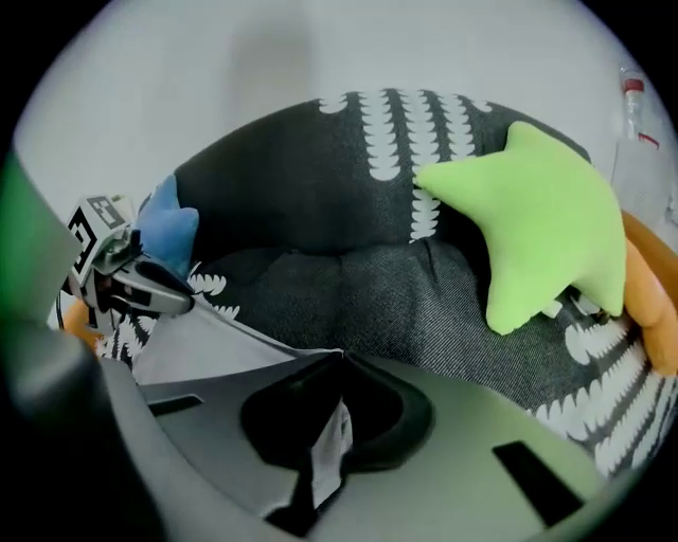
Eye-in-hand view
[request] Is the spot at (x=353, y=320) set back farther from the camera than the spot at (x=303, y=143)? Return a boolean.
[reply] False
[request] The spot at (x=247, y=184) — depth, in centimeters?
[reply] 26.9
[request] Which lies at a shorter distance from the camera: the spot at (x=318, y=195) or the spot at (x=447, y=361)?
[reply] spot at (x=447, y=361)
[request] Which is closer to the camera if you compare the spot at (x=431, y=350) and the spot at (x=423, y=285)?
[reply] spot at (x=431, y=350)
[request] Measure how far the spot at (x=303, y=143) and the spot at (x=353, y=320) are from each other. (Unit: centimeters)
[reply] 28.7
